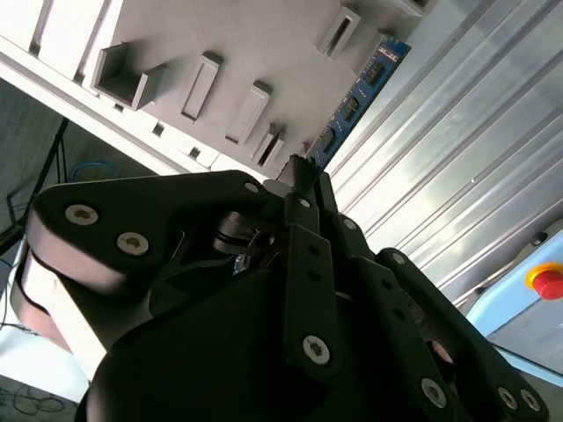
1. How far off is the point at (103, 197) from whoever took this picture? Measure in mm.
81 mm.
2. How far off is the point at (346, 408) from whoever took this picture? Measure in mm.
66 mm.
3. How far off is the point at (517, 136) from whoever took this picture? Measure in mm.
318 mm.
4. How far off is the point at (475, 176) from whoever took this picture? Measure in mm.
340 mm.
5. How far off is the point at (543, 164) from whoever took this picture? Measure in mm.
330 mm.
6. How far off is the point at (297, 81) from whoever took this picture? Measure in mm.
296 mm.
